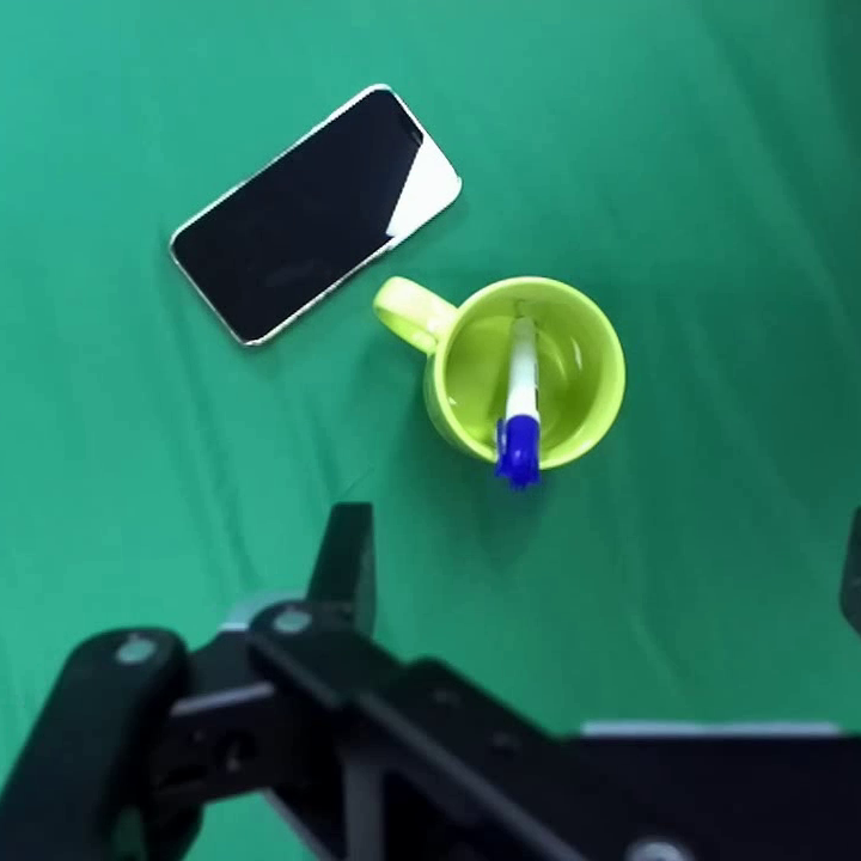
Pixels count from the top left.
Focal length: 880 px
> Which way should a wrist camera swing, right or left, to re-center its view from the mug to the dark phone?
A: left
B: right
A
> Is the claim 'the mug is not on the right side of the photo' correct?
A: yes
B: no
B
